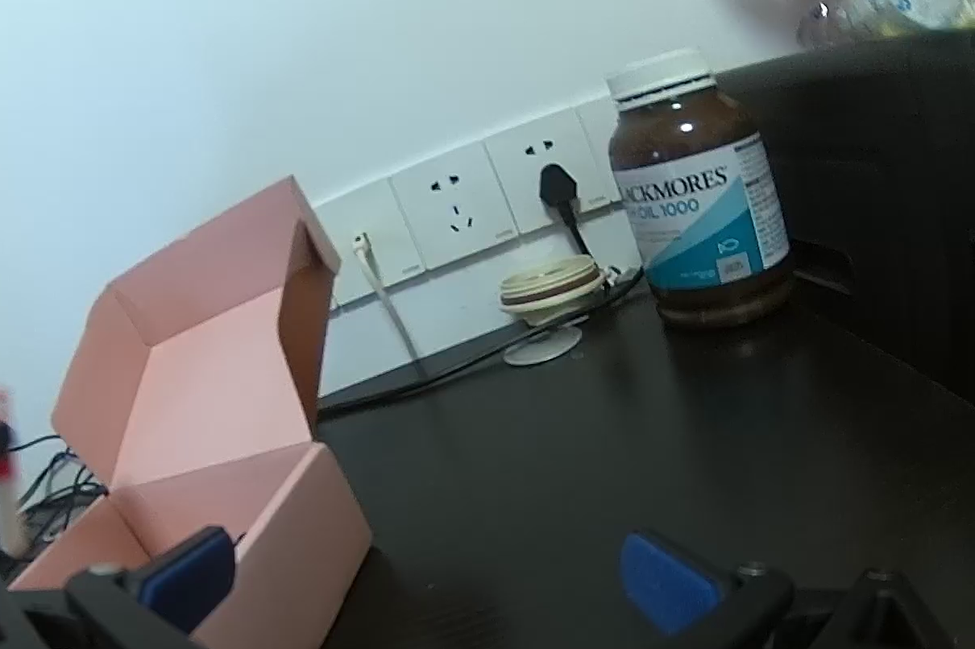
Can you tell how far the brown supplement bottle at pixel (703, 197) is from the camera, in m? Roughly 0.295 m from the viewpoint.
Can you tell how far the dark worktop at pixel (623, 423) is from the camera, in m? Roughly 0.293 m from the viewpoint.
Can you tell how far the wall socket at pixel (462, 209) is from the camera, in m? Roughly 0.493 m from the viewpoint.
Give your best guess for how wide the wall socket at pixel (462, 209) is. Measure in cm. Looks like 8.5 cm.
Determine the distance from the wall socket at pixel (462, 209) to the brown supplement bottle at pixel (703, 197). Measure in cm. Best guess: 23.8 cm.
